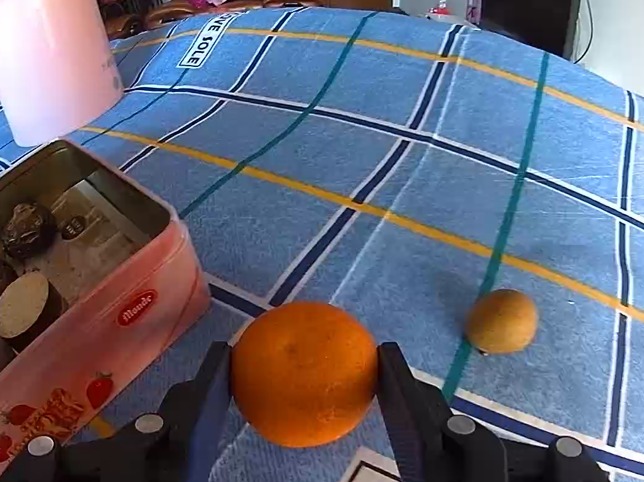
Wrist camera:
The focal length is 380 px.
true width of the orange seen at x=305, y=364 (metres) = 0.042
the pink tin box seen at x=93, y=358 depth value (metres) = 0.114
